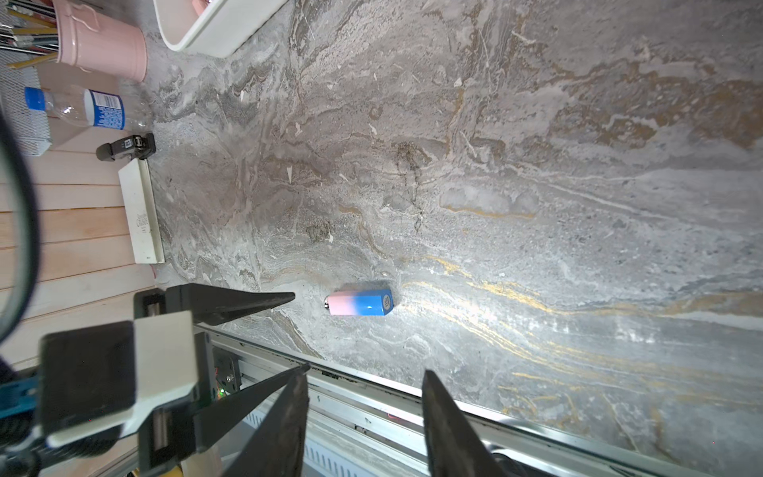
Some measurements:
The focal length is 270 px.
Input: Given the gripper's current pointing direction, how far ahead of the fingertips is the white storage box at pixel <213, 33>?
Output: Still 297mm.
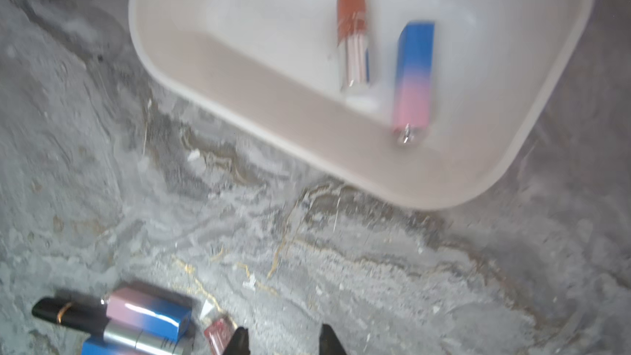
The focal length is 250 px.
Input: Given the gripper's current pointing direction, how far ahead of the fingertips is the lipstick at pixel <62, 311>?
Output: Still 100mm.
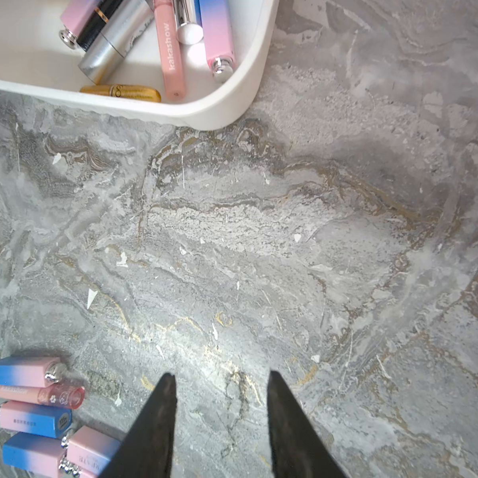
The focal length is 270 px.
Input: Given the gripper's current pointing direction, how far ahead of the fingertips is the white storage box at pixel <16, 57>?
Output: Still 212mm.
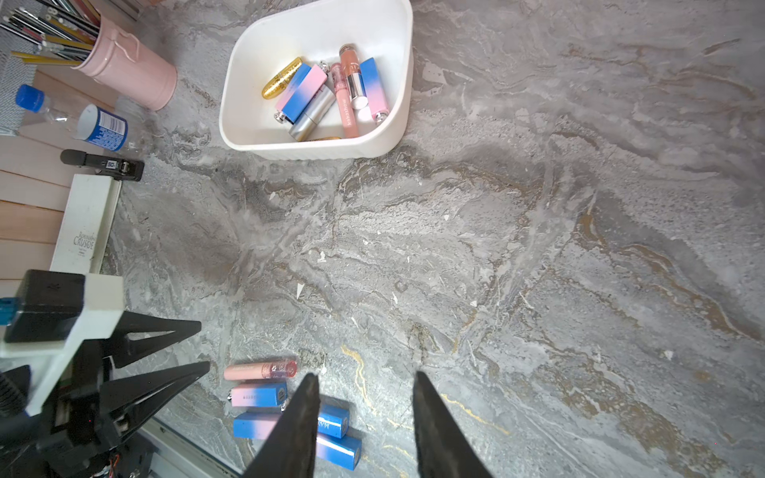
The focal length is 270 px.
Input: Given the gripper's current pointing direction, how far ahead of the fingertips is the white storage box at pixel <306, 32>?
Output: Still 367mm.
